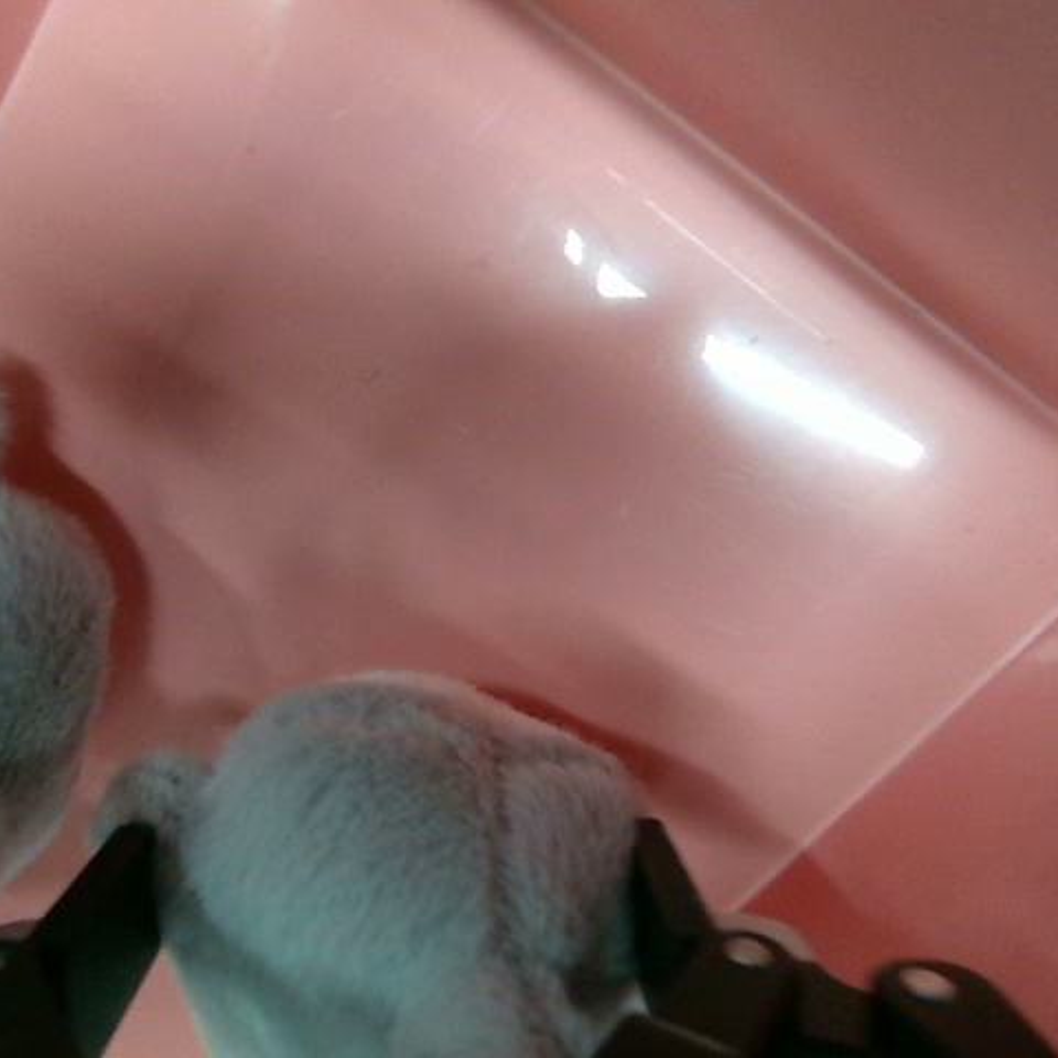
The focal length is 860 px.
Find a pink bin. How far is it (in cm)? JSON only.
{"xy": [653, 369], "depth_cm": 15.6}
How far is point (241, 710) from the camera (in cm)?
18.8
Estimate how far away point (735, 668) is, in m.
0.167
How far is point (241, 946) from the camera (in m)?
0.122
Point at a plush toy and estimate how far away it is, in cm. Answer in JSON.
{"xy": [393, 865], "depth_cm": 11.6}
